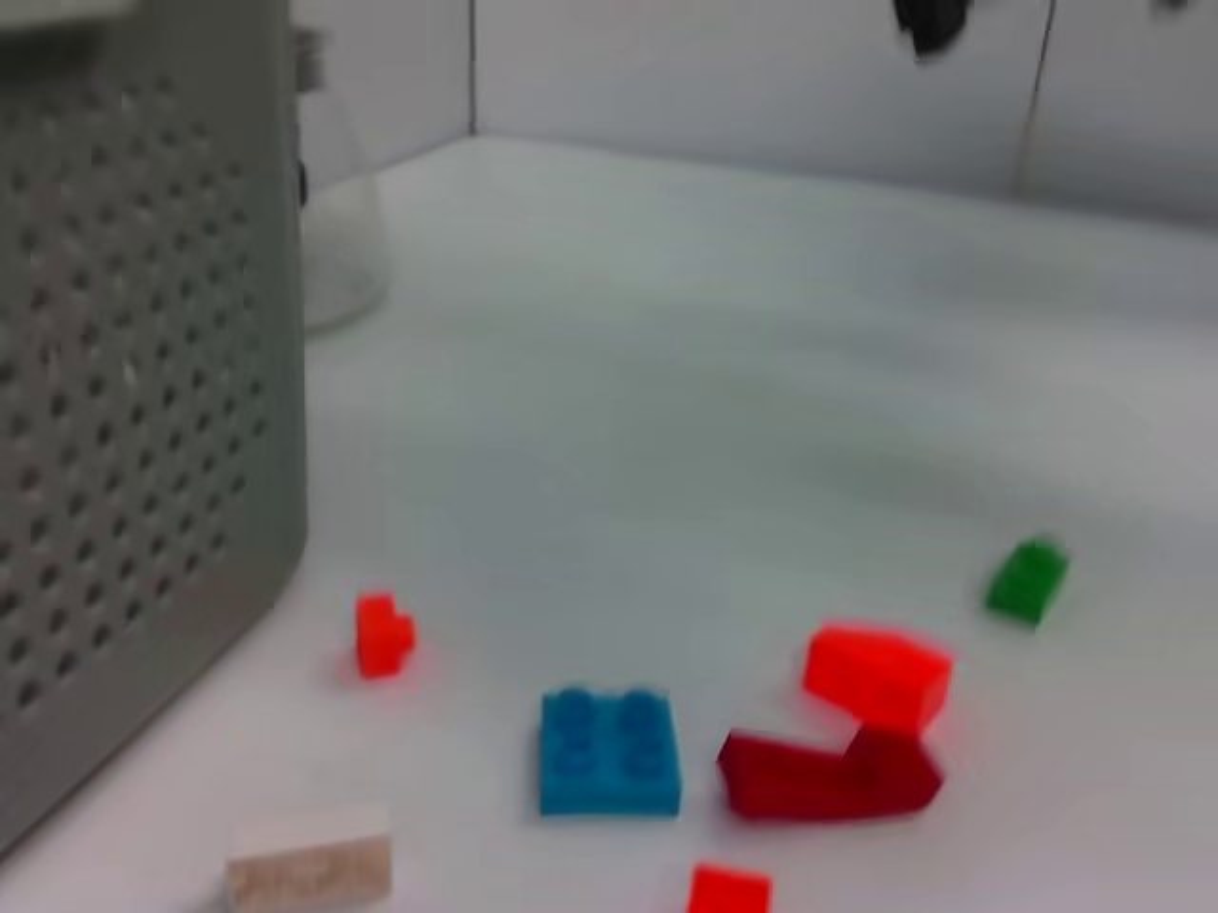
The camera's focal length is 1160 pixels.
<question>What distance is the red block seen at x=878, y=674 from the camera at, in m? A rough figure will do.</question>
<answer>about 0.29 metres</answer>
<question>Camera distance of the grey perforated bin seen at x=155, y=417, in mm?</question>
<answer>about 244 millimetres</answer>
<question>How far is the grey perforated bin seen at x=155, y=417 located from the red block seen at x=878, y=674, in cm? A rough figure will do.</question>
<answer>about 18 centimetres</answer>
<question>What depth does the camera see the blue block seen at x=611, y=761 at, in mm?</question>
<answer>about 262 millimetres</answer>
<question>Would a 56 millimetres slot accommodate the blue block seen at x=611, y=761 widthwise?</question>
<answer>yes</answer>
